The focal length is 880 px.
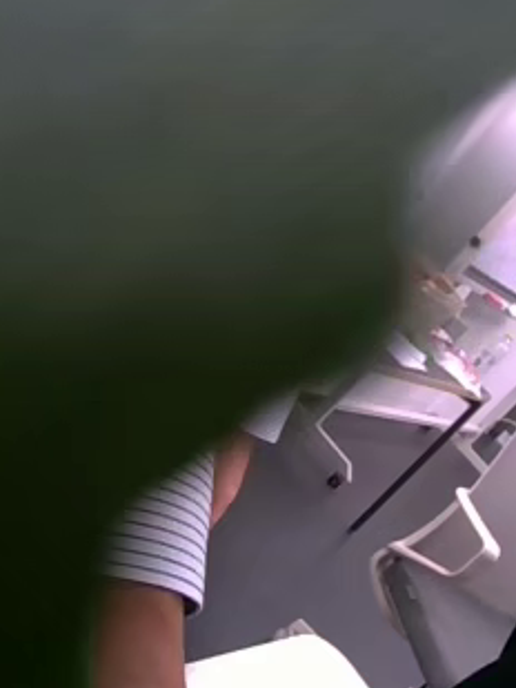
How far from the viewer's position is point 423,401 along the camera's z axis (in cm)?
450.8

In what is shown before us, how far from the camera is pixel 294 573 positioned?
271.6cm

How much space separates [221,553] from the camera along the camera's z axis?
8.286 ft

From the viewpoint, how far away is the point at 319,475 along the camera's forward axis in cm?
348.6

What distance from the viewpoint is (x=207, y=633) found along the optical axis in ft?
7.118

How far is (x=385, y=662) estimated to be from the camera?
8.618 feet
